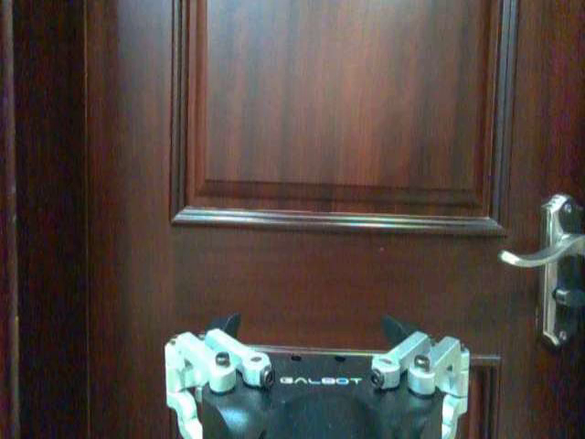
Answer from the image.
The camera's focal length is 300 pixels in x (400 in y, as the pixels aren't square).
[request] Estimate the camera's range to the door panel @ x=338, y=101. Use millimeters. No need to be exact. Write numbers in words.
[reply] four hundred six millimetres
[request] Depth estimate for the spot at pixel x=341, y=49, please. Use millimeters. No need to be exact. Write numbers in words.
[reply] four hundred four millimetres
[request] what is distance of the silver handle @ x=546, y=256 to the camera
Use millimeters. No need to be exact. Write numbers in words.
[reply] three hundred fifty-five millimetres
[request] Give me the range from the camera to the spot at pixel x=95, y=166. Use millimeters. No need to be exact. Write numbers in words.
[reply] four hundred eight millimetres
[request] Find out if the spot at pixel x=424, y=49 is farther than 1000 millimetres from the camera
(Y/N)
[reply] N
